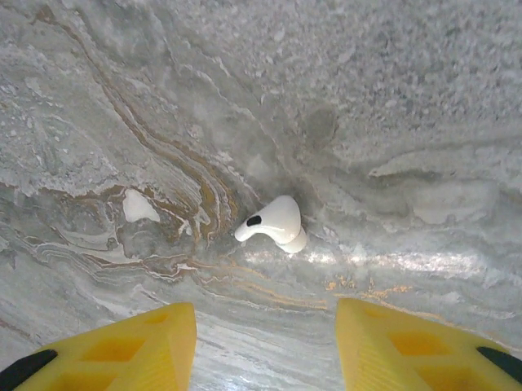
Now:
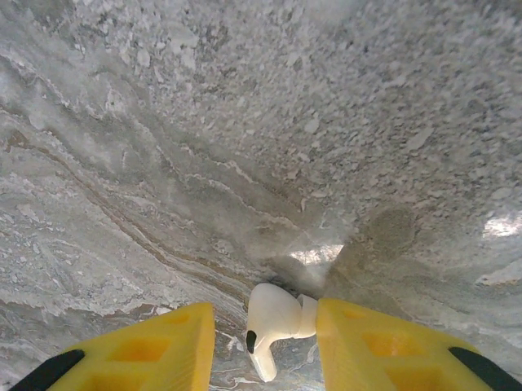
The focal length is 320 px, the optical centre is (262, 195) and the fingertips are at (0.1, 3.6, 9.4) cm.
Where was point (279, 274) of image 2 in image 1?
[234, 160]
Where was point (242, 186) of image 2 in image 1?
[221, 79]
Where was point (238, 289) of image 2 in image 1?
[199, 172]
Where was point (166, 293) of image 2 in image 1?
[138, 175]
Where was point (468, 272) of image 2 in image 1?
[365, 165]
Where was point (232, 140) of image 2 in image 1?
[222, 40]
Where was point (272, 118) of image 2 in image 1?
[253, 26]
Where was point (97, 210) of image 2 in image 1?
[98, 89]
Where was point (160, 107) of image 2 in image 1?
[174, 5]
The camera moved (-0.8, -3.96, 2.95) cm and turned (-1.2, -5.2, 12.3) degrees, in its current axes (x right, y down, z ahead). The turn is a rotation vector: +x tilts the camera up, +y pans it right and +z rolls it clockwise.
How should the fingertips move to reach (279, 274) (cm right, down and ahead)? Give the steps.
In image 1: (234, 160)
Lens distortion: small
Without the rotation = (234, 160) rotated by (1.2, 5.2, -12.3) degrees = (255, 157)
Shift in y = 157 - 274 = -117 px
Pixels from centre = 157 - 195 = -38 px
Depth = (focal length * move down - pixels from centre * move ahead) / shift = (320 * (-3.96) - (-38) * 2.95) / (-117) = (-1267.2 - (-112.1)) / (-117) = -1155.1 / (-117) = 9.9 cm
Right of the camera = (x - centre x) * depth / focal length = (279 - 262) * 9.9 / 320 = 0.5 cm
Down from the camera = (y - centre y) * depth / focal length = (274 - 195) * 9.9 / 320 = 2.4 cm
Offset = (right, down, depth) - fingertips = (0.5, 2.4, 9.9) - (0.1, 3.6, 9.4) = (0.4, -1.2, 0.5) cm
Between the fingers? maybe
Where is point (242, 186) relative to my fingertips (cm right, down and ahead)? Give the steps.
In image 1: (221, 79)
Lens distortion: small
Without the rotation = (221, 79) rotated by (1.2, 5.2, -12.3) degrees = (226, 81)
Shift in y = 81 - 186 = -105 px
Pixels from centre = 81 - 195 = -114 px
Depth = (focal length * move down - pixels from centre * move ahead) / shift = (320 * (-3.96) - (-114) * 2.95) / (-105) = (-1267.2 - (-336.3)) / (-105) = -930.9 / (-105) = 8.9 cm
Right of the camera = (x - centre x) * depth / focal length = (242 - 262) * 8.9 / 320 = -0.6 cm
Down from the camera = (y - centre y) * depth / focal length = (186 - 195) * 8.9 / 320 = -0.3 cm
Offset = (right, down, depth) - fingertips = (-0.6, -0.3, 8.9) - (0.1, 3.6, 9.4) = (-0.7, -3.9, -0.5) cm
Between the fingers? no
